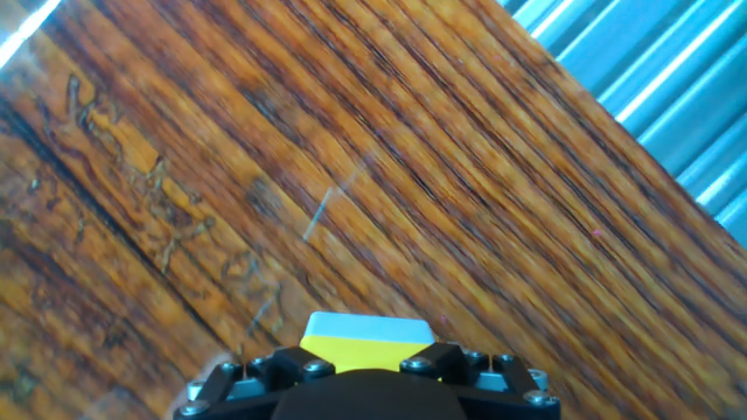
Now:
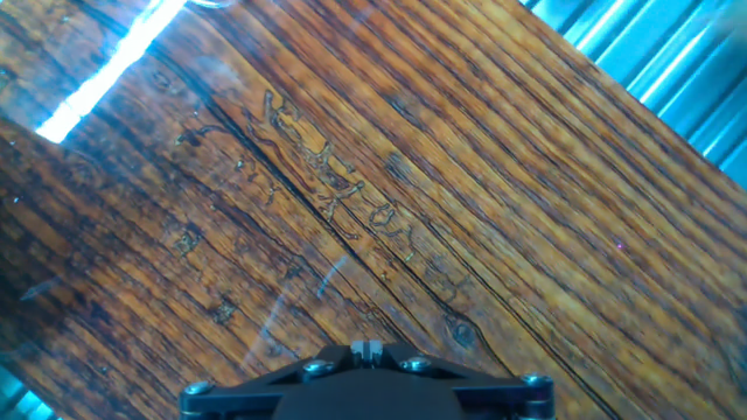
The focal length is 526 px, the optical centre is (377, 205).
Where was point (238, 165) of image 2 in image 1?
[33, 185]
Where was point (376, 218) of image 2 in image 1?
[232, 270]
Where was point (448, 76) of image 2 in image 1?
[341, 67]
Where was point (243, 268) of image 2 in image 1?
[45, 330]
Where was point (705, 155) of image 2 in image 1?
[701, 203]
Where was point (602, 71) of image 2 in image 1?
[566, 73]
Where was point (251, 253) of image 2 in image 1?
[56, 311]
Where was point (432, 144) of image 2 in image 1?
[314, 167]
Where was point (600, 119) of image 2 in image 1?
[556, 143]
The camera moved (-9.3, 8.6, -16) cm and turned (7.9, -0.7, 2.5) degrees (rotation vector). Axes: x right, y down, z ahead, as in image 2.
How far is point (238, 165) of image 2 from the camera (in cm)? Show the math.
Match in image 1: (33, 185)
Lens distortion: small
Corrected for the turn = (33, 185) rotated by (-7.9, 0.7, -2.5) degrees = (41, 272)
Shift in x = 41 - 238 = -197 px
Pixels from centre = 41 - 377 = -336 px
Depth = (focal length * move right - pixels from centre * move ahead) / shift = (526 * (-9.3) - (-336) * (-16)) / (-197) = (-4891.8 - 5376) / (-197) = -10267.8 / (-197) = 52.1 cm
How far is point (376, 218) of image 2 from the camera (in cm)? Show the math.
Match in image 1: (232, 270)
Lens distortion: small
Corrected for the turn = (232, 270) rotated by (-7.9, 0.7, -2.5) degrees = (240, 351)
Shift in x = 240 - 376 = -136 px
Pixels from centre = 240 - 377 = -137 px
Depth = (focal length * move right - pixels from centre * move ahead) / shift = (526 * (-9.3) - (-137) * (-16)) / (-136) = (-4891.8 - 2192) / (-136) = -7083.8 / (-136) = 52.1 cm
